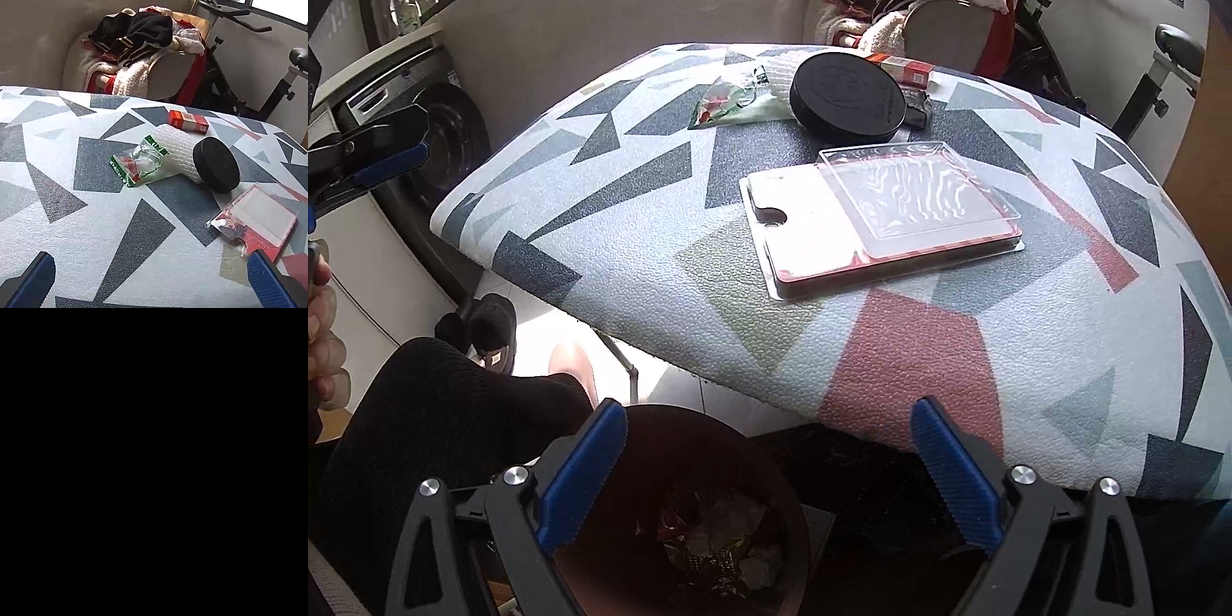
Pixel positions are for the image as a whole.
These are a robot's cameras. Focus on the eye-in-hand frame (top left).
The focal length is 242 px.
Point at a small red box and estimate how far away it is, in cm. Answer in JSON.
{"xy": [187, 121], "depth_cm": 52.8}
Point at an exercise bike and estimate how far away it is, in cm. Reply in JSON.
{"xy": [284, 83], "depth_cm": 101.7}
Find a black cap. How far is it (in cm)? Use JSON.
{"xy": [216, 164], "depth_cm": 35.1}
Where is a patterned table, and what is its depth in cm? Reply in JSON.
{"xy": [2, 221], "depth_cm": 24.1}
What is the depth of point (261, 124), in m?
0.73
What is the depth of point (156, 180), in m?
0.36
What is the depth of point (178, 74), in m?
1.03
